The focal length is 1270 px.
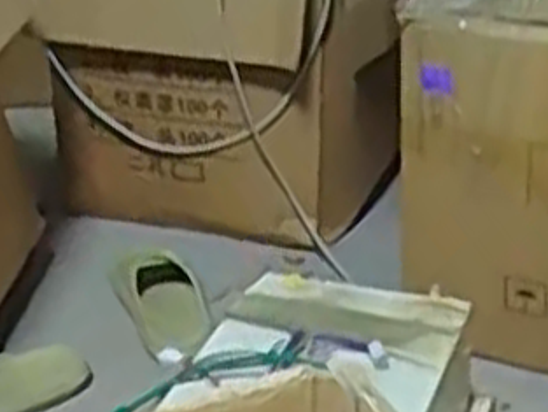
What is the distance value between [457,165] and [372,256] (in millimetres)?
395

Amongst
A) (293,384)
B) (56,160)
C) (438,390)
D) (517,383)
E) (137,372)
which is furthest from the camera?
(56,160)

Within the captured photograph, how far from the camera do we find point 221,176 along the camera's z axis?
1.753 m

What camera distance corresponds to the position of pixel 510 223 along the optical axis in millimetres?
1415

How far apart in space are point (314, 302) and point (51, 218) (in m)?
0.639

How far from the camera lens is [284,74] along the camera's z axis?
162.3 centimetres

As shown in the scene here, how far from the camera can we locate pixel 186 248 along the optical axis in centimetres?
172.6

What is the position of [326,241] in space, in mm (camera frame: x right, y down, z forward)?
(72, 48, 1756)

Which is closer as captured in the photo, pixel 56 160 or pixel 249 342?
pixel 249 342

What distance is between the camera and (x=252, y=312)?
4.083ft

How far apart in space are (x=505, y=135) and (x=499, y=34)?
11.6 centimetres

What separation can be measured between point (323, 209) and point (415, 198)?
314 mm

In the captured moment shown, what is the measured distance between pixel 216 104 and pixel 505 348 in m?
0.490

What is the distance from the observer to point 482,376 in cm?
139.2

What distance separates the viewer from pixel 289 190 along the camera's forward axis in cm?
172.3

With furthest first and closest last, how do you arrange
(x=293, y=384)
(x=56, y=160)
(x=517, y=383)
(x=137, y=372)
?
(x=56, y=160) > (x=137, y=372) > (x=517, y=383) > (x=293, y=384)

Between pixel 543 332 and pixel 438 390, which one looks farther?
pixel 543 332

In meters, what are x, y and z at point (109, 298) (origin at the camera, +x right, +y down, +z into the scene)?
(-0.208, 0.117, 1.608)

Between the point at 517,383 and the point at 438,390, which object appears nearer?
the point at 438,390

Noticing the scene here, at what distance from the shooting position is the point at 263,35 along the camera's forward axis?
1.590 metres

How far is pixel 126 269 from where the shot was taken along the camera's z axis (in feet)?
5.277

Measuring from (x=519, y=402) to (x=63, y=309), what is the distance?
56.5cm

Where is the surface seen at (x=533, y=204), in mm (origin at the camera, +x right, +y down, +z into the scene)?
(284, -2, 1393)
